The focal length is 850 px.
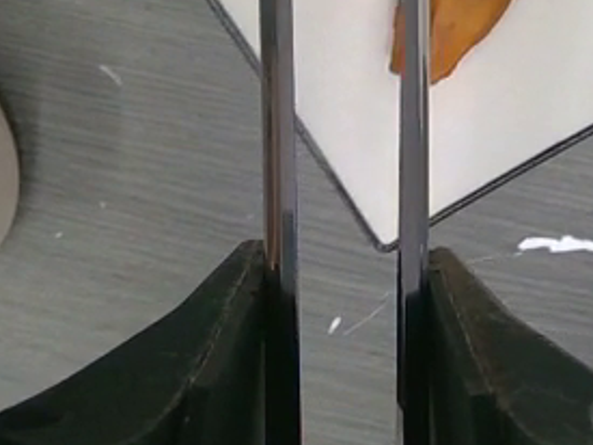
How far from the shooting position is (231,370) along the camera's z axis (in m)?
0.093

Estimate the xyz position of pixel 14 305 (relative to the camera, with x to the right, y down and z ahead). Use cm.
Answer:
(-11.3, 3.3, 35.2)

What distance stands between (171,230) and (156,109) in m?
0.048

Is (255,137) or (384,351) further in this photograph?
(384,351)

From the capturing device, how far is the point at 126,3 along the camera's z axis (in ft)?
0.940

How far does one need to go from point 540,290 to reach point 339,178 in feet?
0.297

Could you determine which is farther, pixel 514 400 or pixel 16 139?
pixel 16 139

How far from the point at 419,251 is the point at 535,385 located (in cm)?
5.5

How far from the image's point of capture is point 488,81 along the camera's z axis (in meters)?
0.260

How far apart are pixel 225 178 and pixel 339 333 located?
0.248ft

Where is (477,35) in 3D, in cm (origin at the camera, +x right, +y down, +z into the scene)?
(5.4, -5.6, 24.8)

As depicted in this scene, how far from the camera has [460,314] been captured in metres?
0.105

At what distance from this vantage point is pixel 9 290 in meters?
0.349

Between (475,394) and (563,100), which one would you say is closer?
(475,394)

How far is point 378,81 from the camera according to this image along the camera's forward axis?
0.266 metres

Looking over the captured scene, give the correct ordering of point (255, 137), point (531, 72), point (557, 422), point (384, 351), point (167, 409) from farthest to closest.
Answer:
point (384, 351) > point (255, 137) > point (531, 72) > point (167, 409) > point (557, 422)

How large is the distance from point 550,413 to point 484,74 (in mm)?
198

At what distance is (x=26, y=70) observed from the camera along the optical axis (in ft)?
0.997

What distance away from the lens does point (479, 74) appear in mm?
260

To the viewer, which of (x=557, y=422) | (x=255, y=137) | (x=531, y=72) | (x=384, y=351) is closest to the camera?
(x=557, y=422)

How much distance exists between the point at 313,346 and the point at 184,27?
0.433 ft

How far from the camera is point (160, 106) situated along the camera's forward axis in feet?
0.988

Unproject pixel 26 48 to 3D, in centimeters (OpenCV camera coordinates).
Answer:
(-9.4, -6.1, 30.0)
